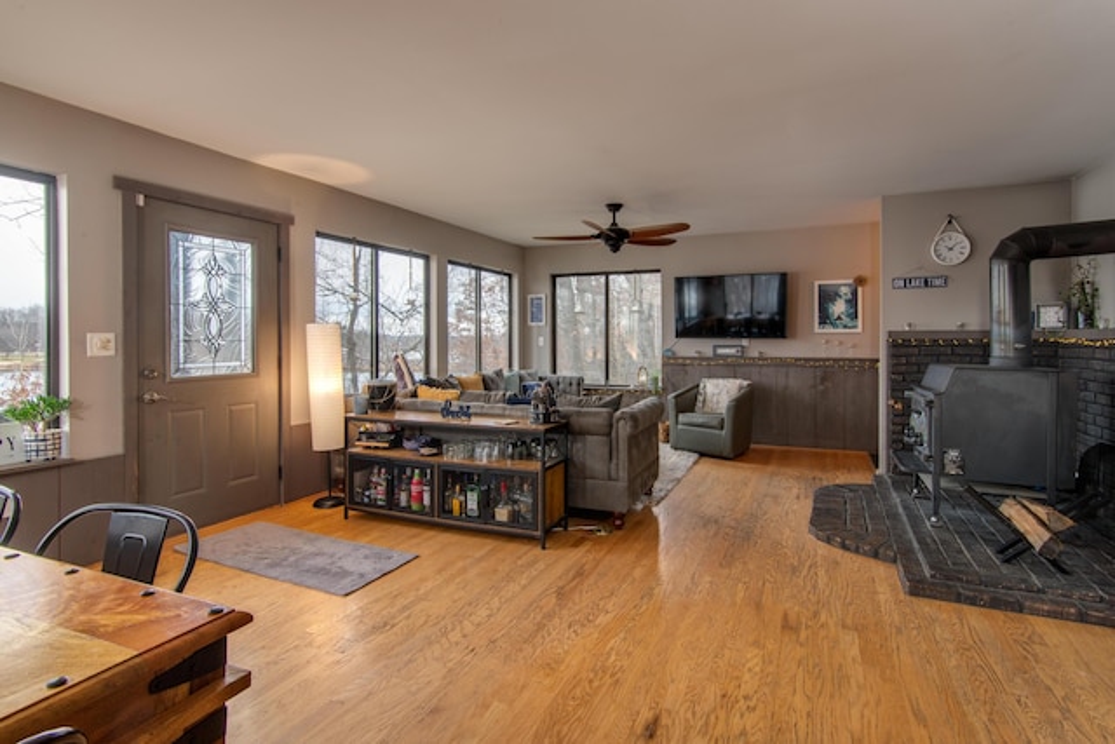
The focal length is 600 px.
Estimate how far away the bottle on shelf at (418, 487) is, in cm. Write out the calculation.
Opposite edges: (417, 468), (418, 511)
Physical size ≈ 29.9 cm
Size in the image = sqrt((418 - 417)^2 + (511 - 468)^2) = 43 px
Distance = focal length * physical size / size in the image = 600 * 29.9 / 43 = 417.2 cm
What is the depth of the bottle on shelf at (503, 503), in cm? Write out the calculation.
Opposite edges: (502, 478), (502, 522)
Physical size ≈ 29.0 cm
Size in the image = 522 - 478 = 44 px
Distance = focal length * physical size / size in the image = 600 * 29.0 / 44 = 395.5 cm
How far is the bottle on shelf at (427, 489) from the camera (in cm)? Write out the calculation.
Opposite edges: (428, 467), (428, 515)
Physical size ≈ 33.0 cm
Size in the image = 515 - 467 = 48 px
Distance = focal length * physical size / size in the image = 600 * 33.0 / 48 = 412.5 cm
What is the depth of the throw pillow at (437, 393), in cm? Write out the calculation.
Opposite edges: (416, 391), (460, 396)
Physical size ≈ 36.7 cm
Size in the image = sqrt((460 - 416)^2 + (396 - 391)^2) = 44 px
Distance = focal length * physical size / size in the image = 600 * 36.7 / 44 = 500.5 cm
